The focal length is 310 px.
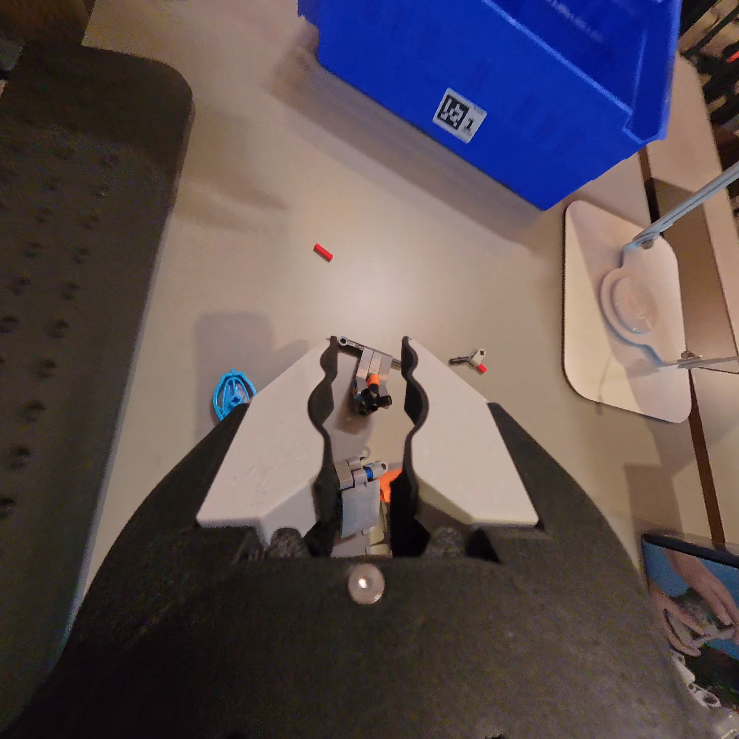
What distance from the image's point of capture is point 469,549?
0.215 feet

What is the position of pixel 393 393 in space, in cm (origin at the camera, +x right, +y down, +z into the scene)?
(1.9, 1.8, 23.8)

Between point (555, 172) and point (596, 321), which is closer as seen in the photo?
point (555, 172)

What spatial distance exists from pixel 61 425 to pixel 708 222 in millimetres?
711

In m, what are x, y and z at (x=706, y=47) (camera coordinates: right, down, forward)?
(2.140, -2.045, 1.971)

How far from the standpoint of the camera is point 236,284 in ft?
0.724

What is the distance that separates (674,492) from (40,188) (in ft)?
1.800

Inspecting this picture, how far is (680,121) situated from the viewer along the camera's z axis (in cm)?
45.8

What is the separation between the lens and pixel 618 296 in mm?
319

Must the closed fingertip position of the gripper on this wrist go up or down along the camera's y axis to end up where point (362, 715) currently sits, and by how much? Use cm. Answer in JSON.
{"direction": "down", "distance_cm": 5.7}

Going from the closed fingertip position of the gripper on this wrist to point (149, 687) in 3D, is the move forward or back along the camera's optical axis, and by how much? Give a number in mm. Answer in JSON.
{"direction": "back", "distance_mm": 113}

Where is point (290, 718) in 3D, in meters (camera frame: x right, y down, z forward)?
(-0.010, 0.042, 0.037)

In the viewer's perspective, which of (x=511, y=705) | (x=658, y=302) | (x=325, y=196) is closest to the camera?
(x=511, y=705)

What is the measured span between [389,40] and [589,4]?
249 millimetres

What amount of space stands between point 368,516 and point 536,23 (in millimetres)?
524

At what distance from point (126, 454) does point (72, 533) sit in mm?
42

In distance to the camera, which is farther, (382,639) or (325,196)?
(325,196)

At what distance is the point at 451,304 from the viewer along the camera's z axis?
0.271 m

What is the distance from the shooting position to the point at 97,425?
0.546ft

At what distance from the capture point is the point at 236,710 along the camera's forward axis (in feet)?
0.124

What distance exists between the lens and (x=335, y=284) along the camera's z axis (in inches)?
9.57

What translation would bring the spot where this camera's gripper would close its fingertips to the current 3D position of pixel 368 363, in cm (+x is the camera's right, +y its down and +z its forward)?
(-0.1, 1.0, 7.7)

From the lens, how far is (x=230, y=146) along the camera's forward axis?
241 millimetres

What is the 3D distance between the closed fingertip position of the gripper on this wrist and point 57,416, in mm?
166

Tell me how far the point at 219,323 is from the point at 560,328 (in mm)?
303

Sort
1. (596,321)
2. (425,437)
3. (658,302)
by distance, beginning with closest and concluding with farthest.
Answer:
1. (425,437)
2. (596,321)
3. (658,302)

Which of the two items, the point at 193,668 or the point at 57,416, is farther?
the point at 57,416
